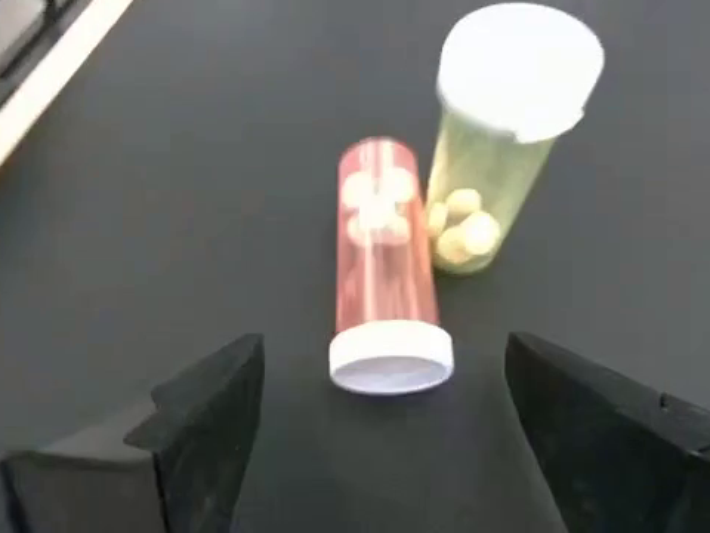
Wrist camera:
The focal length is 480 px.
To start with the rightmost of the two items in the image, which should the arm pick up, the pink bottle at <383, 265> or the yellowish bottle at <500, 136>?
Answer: The yellowish bottle.
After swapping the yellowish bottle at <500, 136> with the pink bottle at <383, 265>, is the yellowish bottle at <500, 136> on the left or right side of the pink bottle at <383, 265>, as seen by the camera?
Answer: Left.
